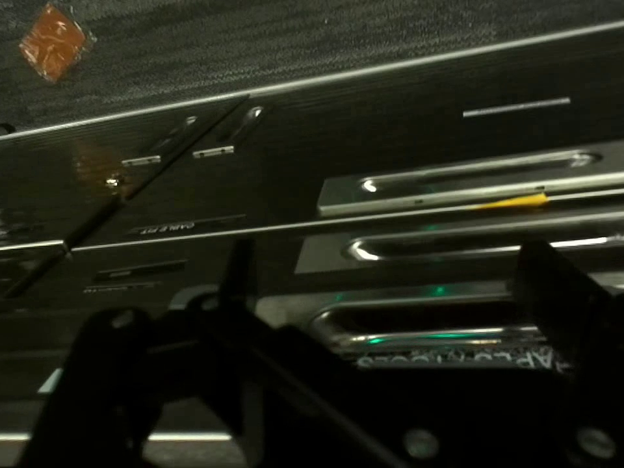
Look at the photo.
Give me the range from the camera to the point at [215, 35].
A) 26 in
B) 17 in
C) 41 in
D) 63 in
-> C
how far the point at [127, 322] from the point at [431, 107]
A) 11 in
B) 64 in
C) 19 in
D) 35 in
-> C
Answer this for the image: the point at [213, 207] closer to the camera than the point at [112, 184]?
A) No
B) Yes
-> B
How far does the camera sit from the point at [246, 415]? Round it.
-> 4 in
